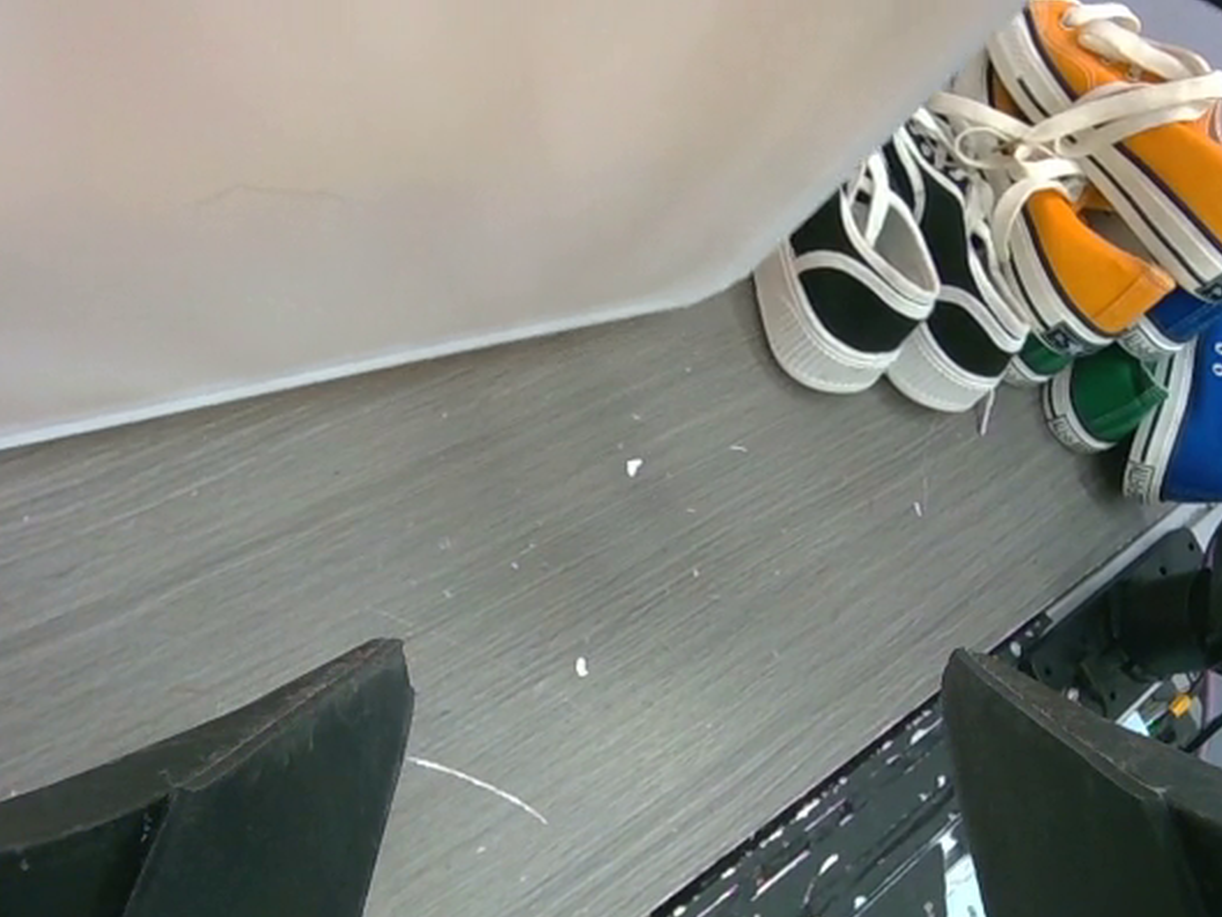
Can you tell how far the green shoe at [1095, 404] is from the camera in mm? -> approximately 588 mm
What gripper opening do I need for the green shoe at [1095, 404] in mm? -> approximately 68 mm
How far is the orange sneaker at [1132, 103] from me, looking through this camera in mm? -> approximately 476 mm
